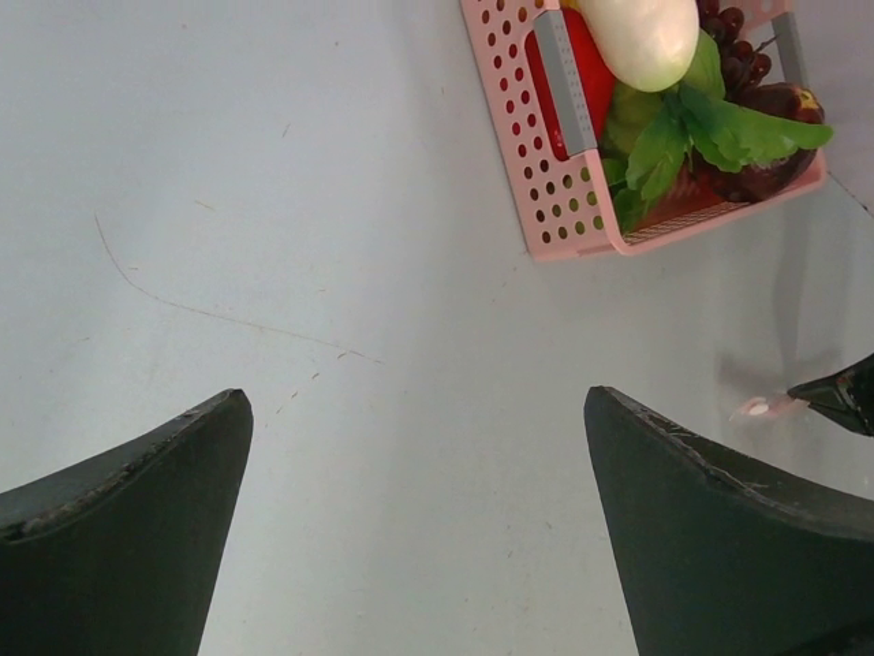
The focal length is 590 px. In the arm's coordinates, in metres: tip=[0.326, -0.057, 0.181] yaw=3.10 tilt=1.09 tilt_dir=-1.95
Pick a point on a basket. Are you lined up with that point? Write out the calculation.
Basket: pixel (560, 187)
Where the gripper would land, going straight down: (235, 402)
Offset right in the image ~ 0.184 m
Offset up in the image ~ 0.133 m
Image right, in the arm's axes = (cos(yaw), sin(yaw)) = (cos(3.10), sin(3.10)) = (-0.999, 0.042)
Image up, in the arm's axes = (-sin(yaw), cos(yaw)) = (-0.042, -0.999)
Move = offset right * image right + offset up * image up = 0.184 * (-0.999, 0.042) + 0.133 * (-0.042, -0.999) = (-0.189, -0.125) m
Goal = tip + move = (0.326, -0.057) + (-0.189, -0.125) = (0.137, -0.182) m
Distance to move = sqrt((-0.189)**2 + (-0.125)**2) = 0.227 m
Lined up (within 0.02 m)? 0.227 >= 0.02, so no
